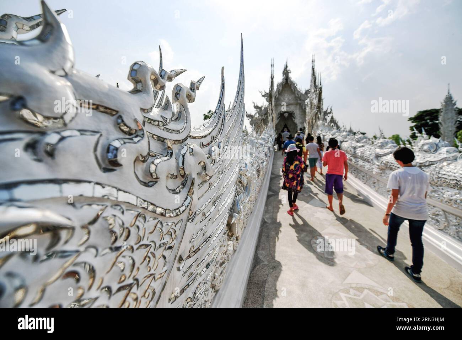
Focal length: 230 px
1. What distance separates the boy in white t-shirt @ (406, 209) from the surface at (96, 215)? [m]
3.43 metres
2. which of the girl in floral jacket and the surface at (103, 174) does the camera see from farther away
the girl in floral jacket
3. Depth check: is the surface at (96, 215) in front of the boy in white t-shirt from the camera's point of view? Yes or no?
yes
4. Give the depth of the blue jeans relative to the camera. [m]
2.90 metres
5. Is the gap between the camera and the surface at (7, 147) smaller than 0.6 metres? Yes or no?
no
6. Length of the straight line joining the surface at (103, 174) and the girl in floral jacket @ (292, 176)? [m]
3.71 metres
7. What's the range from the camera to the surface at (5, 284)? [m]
1.08 metres
